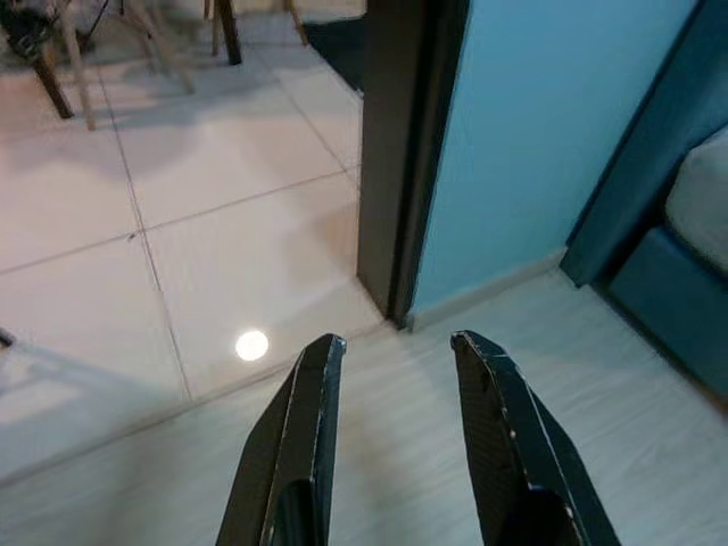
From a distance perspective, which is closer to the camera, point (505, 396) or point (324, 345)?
point (505, 396)

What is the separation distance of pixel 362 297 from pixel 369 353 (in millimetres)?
142

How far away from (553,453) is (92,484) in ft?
3.096

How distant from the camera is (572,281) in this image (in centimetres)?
108.6

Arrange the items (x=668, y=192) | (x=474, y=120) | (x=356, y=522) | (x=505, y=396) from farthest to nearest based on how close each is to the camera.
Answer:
(x=668, y=192) → (x=356, y=522) → (x=474, y=120) → (x=505, y=396)

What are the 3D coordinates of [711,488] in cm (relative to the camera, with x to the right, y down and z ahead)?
(60.1, 37.4, 81.0)

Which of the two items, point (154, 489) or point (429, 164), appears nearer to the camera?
point (429, 164)

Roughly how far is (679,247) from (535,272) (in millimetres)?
291

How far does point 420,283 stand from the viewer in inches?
33.56

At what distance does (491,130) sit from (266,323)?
59.8 cm

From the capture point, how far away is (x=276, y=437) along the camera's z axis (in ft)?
0.244

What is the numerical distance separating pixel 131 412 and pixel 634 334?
3.381 feet

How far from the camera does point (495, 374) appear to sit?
0.086 m

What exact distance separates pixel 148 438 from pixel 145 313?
0.273 meters

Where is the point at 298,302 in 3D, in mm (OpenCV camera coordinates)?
(-152, 61, 1020)

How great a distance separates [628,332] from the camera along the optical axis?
3.289ft

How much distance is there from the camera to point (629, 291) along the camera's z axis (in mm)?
973

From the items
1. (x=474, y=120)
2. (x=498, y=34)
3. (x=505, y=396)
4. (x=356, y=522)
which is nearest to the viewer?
(x=505, y=396)

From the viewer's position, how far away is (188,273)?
1.057 meters

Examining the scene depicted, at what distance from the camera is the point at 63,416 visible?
0.848 meters

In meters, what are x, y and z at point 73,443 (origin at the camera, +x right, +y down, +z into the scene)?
(-0.526, 0.301, 0.826)

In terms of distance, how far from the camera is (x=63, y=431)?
2.742ft

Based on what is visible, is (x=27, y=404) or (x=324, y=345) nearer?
(x=324, y=345)
